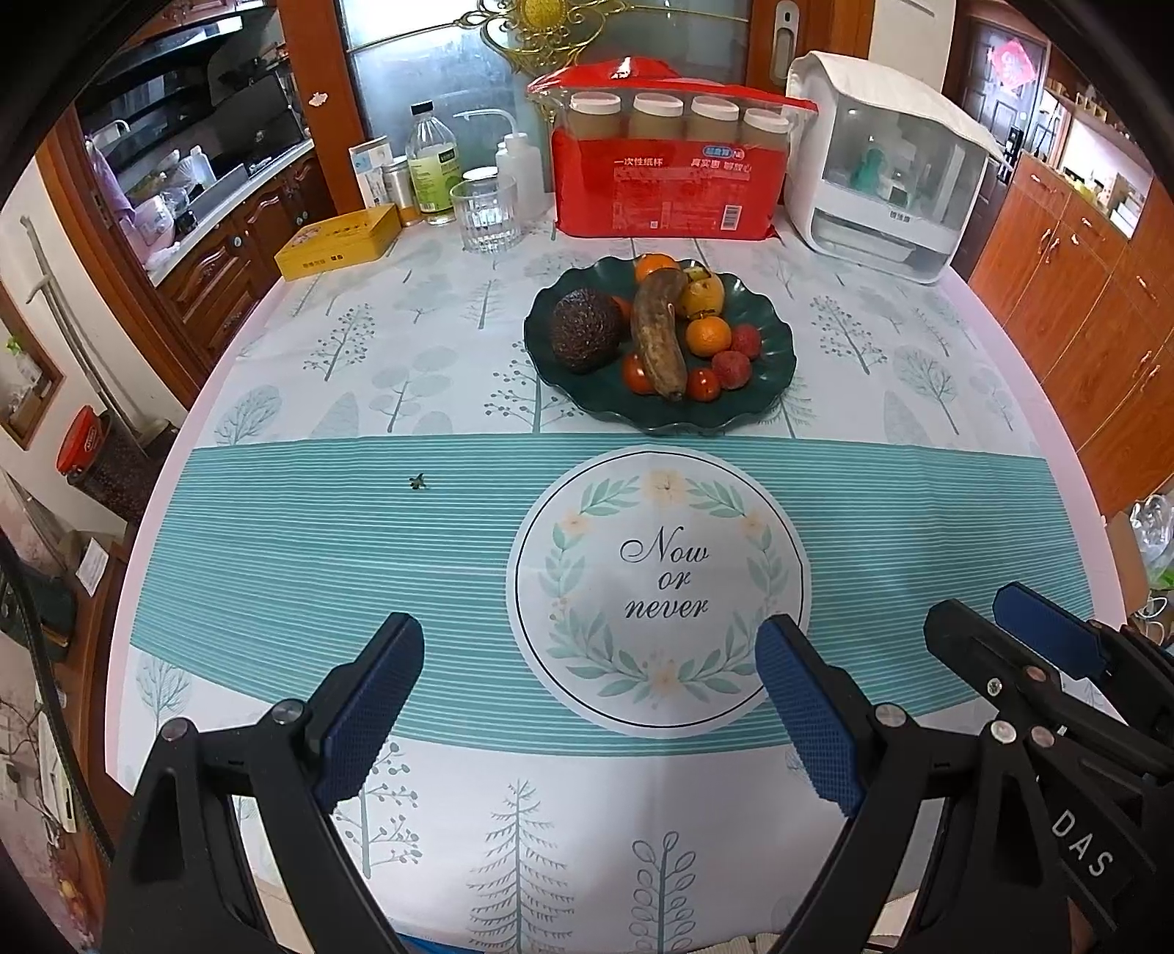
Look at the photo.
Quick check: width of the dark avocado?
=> It's about 64 mm across.
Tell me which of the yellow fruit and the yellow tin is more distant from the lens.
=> The farther one is the yellow tin.
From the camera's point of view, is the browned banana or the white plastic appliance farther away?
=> The white plastic appliance is more distant.
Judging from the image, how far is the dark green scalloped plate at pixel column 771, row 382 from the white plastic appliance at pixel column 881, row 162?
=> Around 435 mm.
